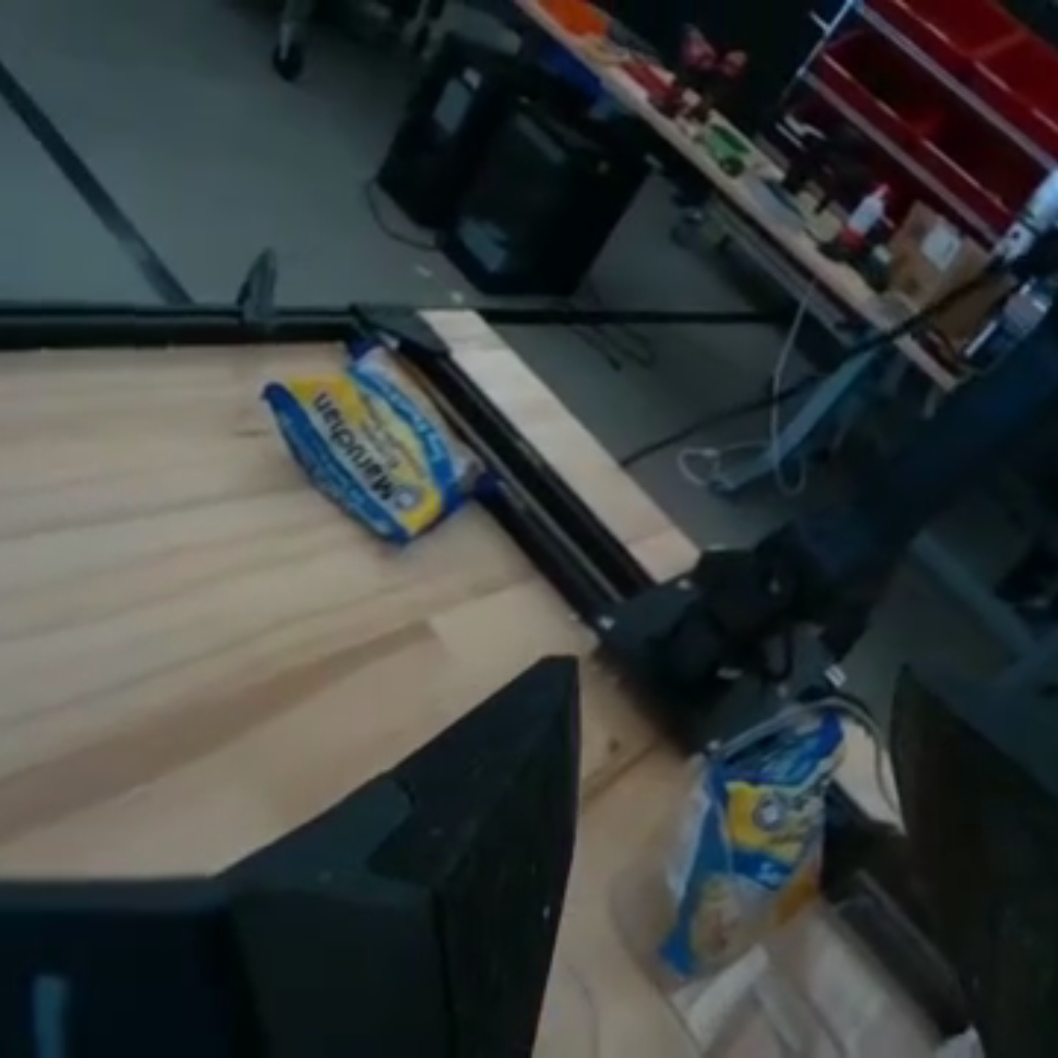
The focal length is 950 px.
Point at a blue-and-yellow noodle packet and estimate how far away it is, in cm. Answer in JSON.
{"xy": [374, 451], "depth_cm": 60.1}
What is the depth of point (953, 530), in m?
3.325
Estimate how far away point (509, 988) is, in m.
0.076
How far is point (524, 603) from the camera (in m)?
0.639
